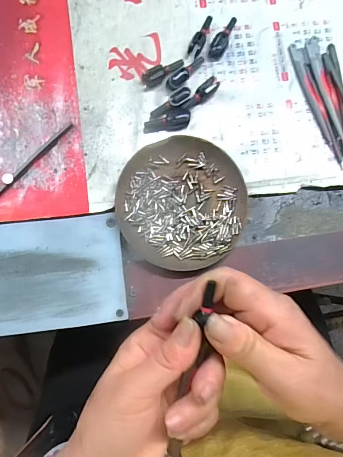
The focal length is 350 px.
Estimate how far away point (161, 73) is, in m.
0.323
